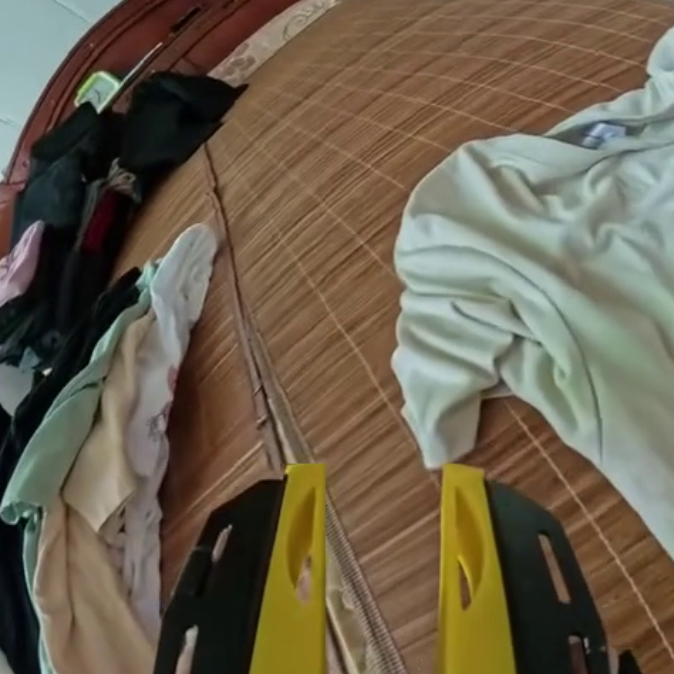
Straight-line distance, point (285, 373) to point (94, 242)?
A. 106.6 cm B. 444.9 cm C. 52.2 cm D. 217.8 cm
A. 106.6 cm
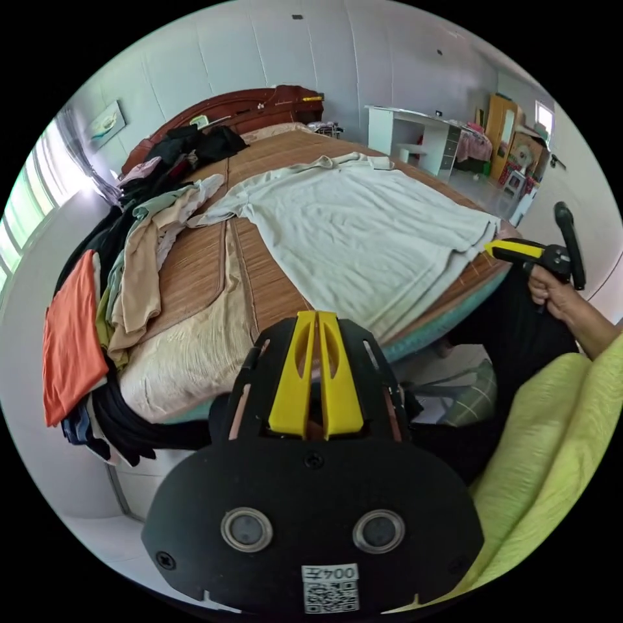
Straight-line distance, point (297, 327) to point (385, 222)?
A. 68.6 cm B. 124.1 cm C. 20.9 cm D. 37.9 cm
D. 37.9 cm
